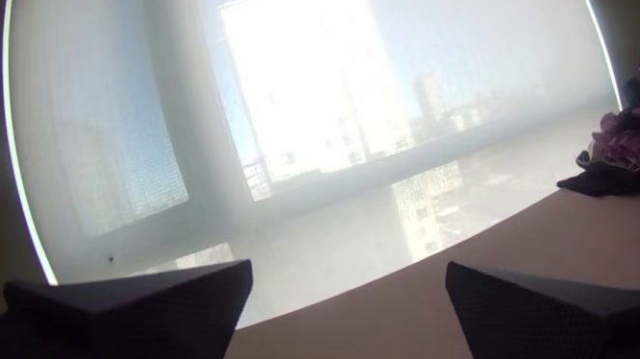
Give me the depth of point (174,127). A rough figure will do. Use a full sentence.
Seen from the camera, point (174,127) lies at a depth of 0.65 meters.

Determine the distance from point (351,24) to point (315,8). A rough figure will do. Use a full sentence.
The distance from point (351,24) to point (315,8) is 0.09 meters.

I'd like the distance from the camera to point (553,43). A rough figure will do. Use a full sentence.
In camera coordinates, point (553,43) has a depth of 0.76 meters.

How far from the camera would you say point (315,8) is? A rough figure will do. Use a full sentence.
Point (315,8) lies at roughly 0.67 meters from the camera.

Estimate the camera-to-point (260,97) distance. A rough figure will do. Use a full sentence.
The depth of point (260,97) is 0.67 meters.

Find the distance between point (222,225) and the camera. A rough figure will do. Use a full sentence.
Point (222,225) sits 0.68 meters from the camera.

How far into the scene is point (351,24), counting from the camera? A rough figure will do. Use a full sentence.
Measured from the camera, point (351,24) is 0.68 meters away.

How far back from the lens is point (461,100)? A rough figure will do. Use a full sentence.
The distance from the camera to point (461,100) is 0.73 meters.

